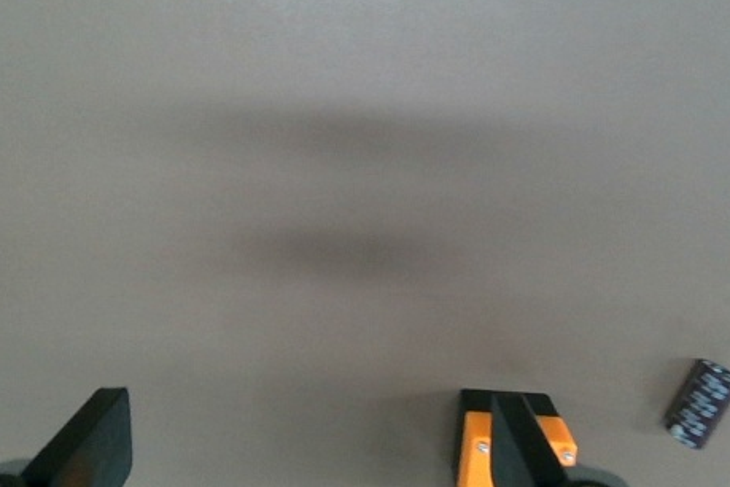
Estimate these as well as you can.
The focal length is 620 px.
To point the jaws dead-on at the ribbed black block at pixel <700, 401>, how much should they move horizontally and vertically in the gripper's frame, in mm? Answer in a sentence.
To line the gripper up with the ribbed black block at pixel <700, 401> in its own frame, it should move 271 millimeters to the right and 137 millimeters down.

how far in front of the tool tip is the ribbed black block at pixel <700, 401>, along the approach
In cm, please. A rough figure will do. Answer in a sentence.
The forward offset of the ribbed black block at pixel <700, 401> from the gripper's fingertips along the gripper's axis is 28 centimeters.

